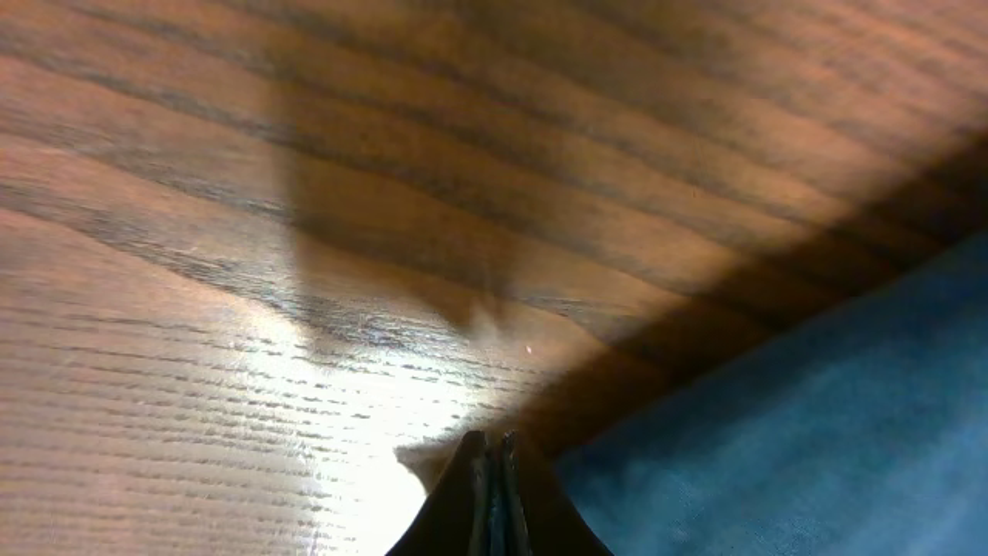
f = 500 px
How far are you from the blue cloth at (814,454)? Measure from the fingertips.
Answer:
Around 85 mm
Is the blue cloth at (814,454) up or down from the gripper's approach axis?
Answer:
Down
